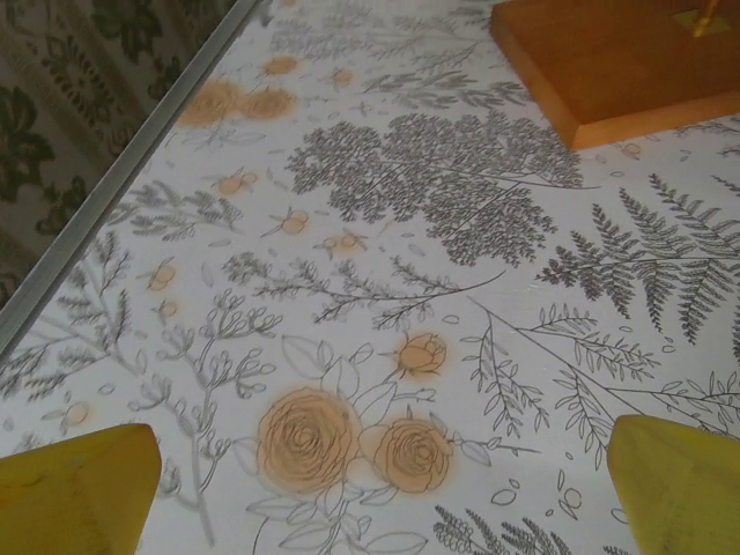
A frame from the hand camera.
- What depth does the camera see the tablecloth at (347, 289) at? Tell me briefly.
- 20.7 cm.
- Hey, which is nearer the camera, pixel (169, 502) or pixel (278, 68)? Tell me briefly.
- The closer one is pixel (169, 502).
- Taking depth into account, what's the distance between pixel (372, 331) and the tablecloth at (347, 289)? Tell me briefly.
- Straight line: 2.4 cm.
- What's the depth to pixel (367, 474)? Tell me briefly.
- It's roughly 16.5 cm from the lens.
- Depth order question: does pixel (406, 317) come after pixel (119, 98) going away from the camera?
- no
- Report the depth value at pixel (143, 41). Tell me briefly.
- The camera is 34.3 cm from pixel (143, 41).
